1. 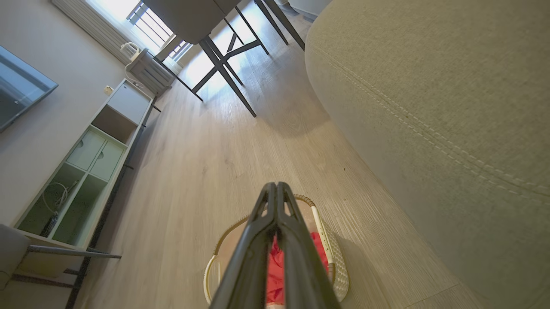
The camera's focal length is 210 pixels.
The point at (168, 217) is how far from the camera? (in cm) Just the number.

110.3

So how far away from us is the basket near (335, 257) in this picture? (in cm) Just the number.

37.9

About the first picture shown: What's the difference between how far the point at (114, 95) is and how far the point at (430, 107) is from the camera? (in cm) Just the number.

185.6

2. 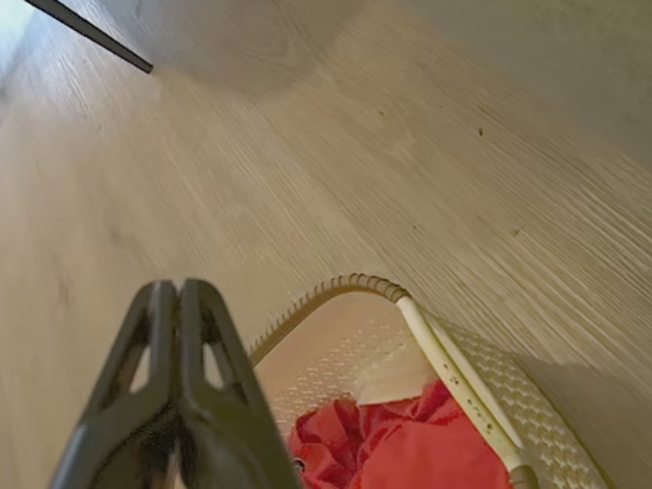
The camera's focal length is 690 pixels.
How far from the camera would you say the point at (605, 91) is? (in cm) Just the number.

24.6

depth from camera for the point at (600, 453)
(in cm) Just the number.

50.5

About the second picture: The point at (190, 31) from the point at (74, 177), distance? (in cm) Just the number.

38.2

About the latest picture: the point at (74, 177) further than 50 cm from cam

Yes

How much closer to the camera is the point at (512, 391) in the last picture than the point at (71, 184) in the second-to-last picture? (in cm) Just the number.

101.3

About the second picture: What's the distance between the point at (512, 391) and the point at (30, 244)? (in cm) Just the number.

109.1

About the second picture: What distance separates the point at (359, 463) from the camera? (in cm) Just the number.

56.0

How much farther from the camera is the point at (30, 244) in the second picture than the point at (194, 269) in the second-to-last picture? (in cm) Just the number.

52.2

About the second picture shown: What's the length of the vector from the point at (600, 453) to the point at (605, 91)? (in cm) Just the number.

32.9

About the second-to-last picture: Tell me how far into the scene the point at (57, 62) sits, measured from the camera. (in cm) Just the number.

210.2

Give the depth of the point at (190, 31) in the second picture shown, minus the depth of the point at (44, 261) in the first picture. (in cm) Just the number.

-21.9

